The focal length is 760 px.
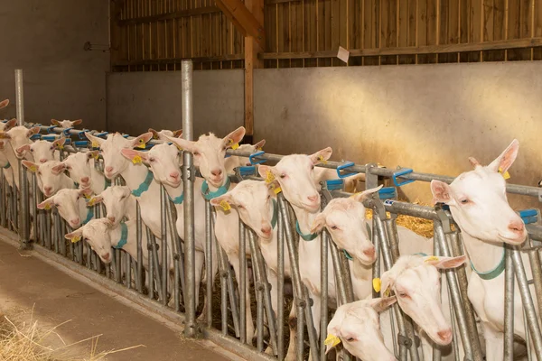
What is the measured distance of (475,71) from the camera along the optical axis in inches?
349

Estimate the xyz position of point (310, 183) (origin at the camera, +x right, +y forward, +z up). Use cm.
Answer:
(23, 437, -2)

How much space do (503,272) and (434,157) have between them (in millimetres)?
6123

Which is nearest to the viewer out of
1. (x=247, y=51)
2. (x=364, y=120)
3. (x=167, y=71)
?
(x=364, y=120)

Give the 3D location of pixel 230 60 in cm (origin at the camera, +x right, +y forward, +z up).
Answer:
(-75, 1413, 223)

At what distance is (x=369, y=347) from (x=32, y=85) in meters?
14.9

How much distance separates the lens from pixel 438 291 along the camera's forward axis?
3.39 metres

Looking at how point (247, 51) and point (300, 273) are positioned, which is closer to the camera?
point (300, 273)

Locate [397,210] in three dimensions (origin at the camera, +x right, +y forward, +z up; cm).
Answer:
(65, 386, -15)

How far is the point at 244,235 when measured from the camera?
4914mm

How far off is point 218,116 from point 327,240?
32.8 feet

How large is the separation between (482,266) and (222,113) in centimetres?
1065

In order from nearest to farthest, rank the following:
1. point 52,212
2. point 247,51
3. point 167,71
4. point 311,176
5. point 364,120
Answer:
point 311,176 < point 52,212 < point 364,120 < point 247,51 < point 167,71

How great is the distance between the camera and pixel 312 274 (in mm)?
4516

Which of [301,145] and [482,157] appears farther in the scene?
[301,145]

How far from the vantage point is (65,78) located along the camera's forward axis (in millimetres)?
17453

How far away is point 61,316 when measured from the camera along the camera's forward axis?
19.1ft

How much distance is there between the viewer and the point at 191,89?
5.14 m

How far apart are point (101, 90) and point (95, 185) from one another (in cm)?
1147

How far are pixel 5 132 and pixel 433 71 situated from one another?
16.9 feet

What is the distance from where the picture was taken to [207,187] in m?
5.53

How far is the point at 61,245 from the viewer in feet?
24.6

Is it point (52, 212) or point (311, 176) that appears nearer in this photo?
point (311, 176)
